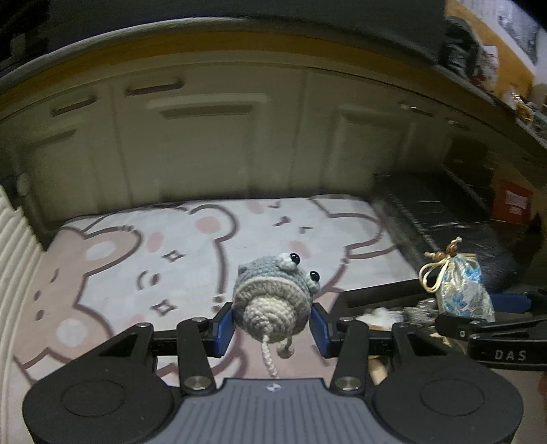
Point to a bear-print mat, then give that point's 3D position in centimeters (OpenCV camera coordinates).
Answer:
[191, 260], at (-12.7, 1.4, 39.3)

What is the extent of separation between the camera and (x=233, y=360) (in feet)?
0.951

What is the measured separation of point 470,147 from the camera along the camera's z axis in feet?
1.697

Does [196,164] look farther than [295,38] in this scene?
Yes

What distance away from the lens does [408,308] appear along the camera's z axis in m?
0.318

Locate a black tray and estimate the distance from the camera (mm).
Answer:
(373,295), 329 mm

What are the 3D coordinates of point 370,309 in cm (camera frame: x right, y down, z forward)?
(13.9, 8.2, 34.0)

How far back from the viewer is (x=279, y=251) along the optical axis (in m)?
0.429

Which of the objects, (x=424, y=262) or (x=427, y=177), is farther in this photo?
(x=427, y=177)

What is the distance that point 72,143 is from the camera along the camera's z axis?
0.340 metres

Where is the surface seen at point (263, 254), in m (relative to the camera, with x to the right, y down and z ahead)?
(-0.014, 0.005, 0.419)

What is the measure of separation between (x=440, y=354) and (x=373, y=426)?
46 millimetres

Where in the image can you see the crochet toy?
(272, 301)

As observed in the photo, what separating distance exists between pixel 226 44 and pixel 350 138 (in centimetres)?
30.5

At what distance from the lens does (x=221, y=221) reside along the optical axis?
0.460 metres

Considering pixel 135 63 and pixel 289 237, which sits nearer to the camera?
pixel 135 63

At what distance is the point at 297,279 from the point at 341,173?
1.501 ft

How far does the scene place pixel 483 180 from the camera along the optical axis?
0.614 m

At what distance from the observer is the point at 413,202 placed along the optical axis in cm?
46.1
